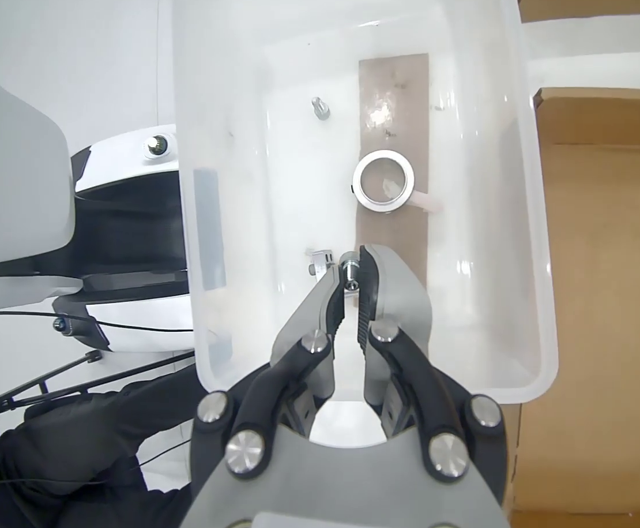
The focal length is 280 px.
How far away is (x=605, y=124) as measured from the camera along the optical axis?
154mm

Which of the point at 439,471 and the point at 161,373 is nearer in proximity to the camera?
the point at 439,471

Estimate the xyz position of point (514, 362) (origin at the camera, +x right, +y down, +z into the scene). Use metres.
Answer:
(0.110, 0.055, 0.143)

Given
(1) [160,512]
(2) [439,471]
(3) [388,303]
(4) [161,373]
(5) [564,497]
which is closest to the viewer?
(2) [439,471]

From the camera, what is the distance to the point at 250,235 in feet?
0.85

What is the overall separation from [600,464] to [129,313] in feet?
2.95

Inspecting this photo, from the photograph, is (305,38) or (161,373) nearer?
(305,38)

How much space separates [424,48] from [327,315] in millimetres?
244

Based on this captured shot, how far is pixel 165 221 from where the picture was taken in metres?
0.72

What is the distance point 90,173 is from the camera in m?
0.77

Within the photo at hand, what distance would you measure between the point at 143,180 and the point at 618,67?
0.84m

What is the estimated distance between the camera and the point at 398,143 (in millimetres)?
226

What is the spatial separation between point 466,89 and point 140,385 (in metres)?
0.88

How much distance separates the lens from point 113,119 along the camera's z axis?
121.4cm

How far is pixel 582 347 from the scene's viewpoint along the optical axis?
7.43 inches

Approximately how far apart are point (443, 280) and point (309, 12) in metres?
0.26

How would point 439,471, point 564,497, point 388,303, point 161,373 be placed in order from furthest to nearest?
point 161,373, point 564,497, point 388,303, point 439,471

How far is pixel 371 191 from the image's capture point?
23.1cm

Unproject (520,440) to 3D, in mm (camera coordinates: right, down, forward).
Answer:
(164, 144, 203)

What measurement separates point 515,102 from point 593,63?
0.486 feet

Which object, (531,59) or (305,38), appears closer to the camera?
(531,59)

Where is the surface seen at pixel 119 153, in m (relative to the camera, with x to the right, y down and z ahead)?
(-0.530, -0.295, 0.749)

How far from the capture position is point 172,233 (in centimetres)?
72.6
